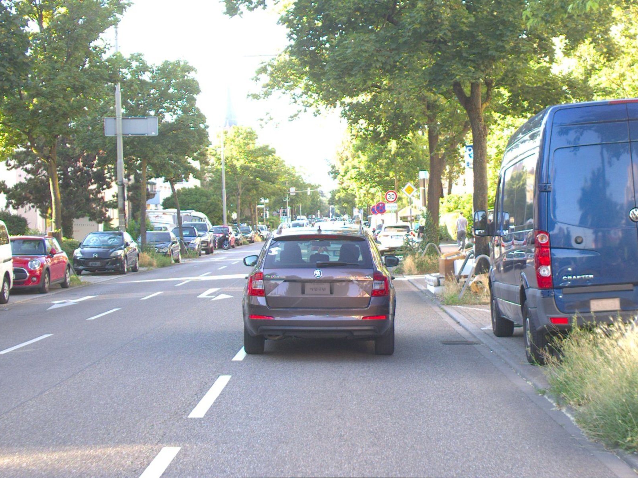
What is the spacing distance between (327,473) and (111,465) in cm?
137

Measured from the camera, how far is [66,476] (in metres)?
8.26

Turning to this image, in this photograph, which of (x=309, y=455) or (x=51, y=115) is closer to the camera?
(x=309, y=455)

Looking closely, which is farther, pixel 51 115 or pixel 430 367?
pixel 51 115

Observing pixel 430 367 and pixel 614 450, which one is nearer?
pixel 614 450

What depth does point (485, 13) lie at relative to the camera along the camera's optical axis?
26132mm

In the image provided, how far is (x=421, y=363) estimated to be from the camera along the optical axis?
15.1 metres

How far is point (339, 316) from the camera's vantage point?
14401 millimetres

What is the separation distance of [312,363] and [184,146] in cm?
3973

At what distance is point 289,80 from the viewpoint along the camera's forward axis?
3904 cm

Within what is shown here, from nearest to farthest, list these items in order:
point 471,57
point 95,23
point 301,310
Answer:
point 301,310 < point 471,57 < point 95,23

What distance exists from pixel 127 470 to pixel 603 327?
535 centimetres

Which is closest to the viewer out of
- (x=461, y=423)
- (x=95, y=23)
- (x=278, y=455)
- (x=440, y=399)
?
(x=278, y=455)

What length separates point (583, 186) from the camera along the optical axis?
1315cm

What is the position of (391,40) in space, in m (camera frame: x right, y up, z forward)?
(1.31, 3.56, 24.62)

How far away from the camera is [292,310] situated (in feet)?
47.6

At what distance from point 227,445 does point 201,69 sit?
4709cm

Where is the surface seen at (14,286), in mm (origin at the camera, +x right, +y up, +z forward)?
(-6584, -1027, 29643)

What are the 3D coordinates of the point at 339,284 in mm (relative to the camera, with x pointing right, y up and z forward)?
(218, -480, 14410)

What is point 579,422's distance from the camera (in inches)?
419

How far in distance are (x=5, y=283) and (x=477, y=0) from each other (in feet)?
37.0

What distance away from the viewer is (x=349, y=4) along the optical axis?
25.1m

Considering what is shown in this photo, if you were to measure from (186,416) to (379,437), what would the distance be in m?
1.77
